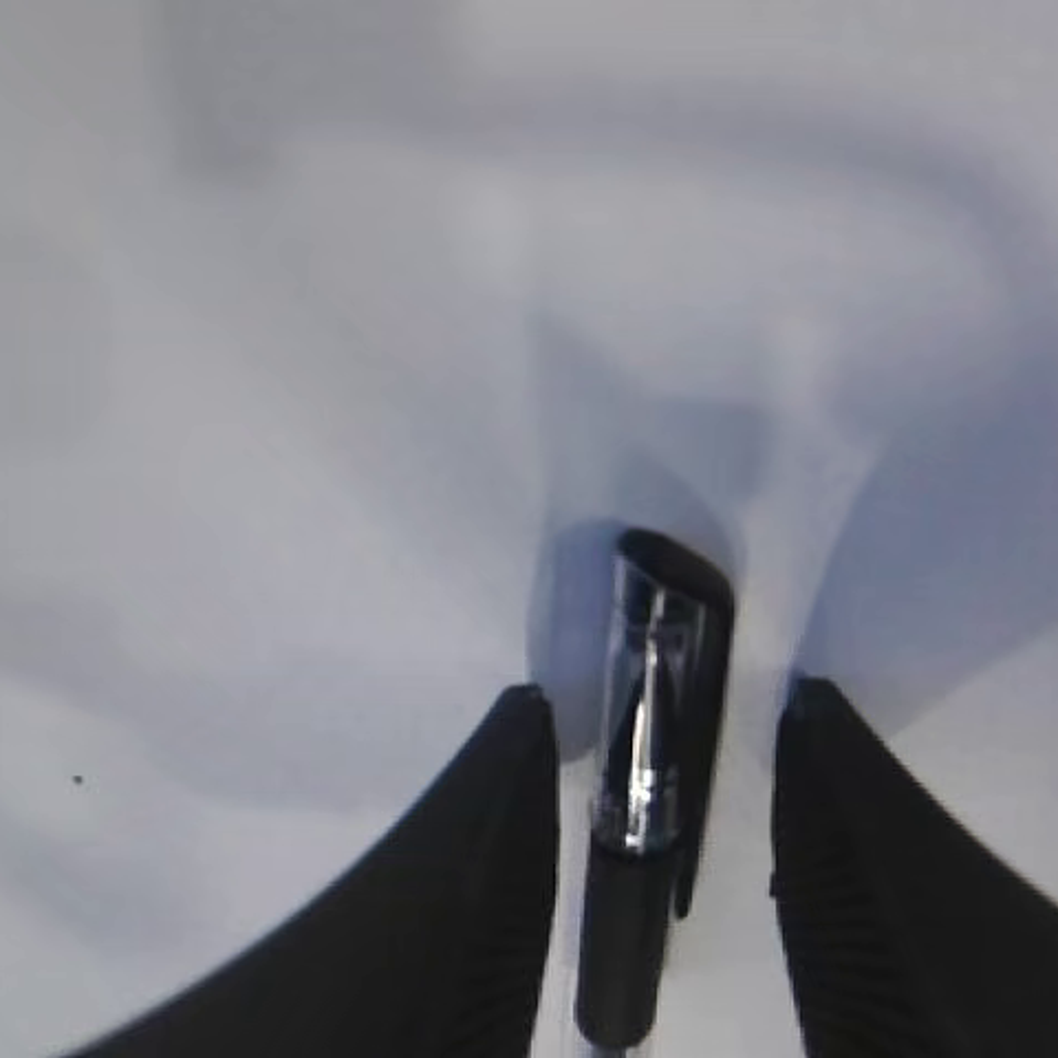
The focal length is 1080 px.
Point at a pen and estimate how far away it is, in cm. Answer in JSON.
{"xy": [646, 774], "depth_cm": 11.6}
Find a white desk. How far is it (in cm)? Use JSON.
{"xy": [289, 331], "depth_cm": 10.9}
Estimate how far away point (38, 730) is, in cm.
13.6
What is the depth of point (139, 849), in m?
0.143
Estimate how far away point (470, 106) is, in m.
0.098
